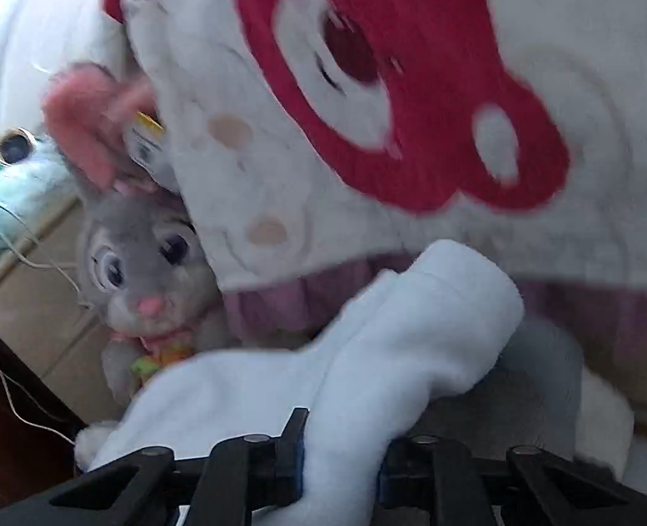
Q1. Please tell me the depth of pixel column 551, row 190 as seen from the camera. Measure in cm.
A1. ~21.3 cm

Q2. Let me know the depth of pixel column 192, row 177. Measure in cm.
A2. ~40.9 cm

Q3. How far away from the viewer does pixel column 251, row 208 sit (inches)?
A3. ~15.6 in

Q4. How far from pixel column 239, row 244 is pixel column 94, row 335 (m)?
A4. ~0.320 m

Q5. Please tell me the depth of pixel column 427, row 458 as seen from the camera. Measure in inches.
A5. ~3.5 in

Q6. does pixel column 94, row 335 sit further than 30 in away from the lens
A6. no

